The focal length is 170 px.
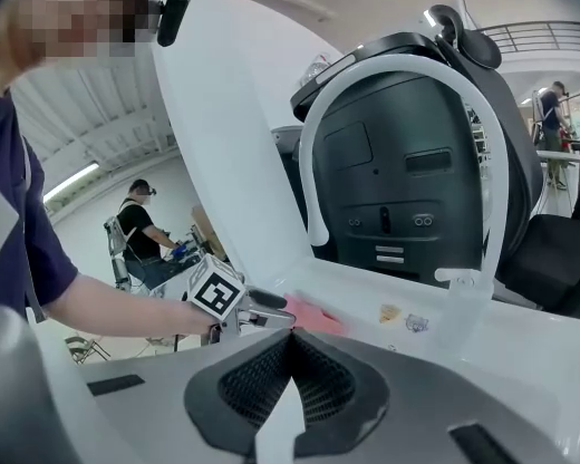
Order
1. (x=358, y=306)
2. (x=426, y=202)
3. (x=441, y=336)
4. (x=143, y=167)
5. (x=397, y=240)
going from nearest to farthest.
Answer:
(x=441, y=336)
(x=358, y=306)
(x=426, y=202)
(x=397, y=240)
(x=143, y=167)

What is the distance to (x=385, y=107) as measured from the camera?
0.366m

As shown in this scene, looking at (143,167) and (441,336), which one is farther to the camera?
(143,167)

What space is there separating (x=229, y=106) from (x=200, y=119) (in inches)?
3.48

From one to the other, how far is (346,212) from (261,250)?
0.344m

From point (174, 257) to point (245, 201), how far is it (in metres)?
1.297

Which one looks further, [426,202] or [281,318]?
[426,202]

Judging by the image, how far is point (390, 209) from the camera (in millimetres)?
473

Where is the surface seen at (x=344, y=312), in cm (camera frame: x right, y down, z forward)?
(12.0, 17.8, 33.9)

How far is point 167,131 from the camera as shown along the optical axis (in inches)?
85.76

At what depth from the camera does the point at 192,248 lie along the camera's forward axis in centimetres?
140.6

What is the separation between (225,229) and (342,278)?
333mm

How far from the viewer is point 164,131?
2120mm

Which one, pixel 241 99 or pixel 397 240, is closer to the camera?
pixel 241 99

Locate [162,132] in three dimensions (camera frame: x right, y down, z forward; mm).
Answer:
(-1981, -1604, 2119)

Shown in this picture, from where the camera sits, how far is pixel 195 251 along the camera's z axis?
135.2cm

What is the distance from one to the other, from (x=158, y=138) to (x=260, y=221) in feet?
10.232

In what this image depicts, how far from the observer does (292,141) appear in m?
0.867

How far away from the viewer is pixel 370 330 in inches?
11.08

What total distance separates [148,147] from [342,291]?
383.9cm

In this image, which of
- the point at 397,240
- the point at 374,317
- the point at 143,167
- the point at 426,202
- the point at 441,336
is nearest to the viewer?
the point at 441,336

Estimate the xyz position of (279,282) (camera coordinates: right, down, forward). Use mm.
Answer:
(-33, 157, 509)

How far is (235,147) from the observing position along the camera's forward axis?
1.366ft
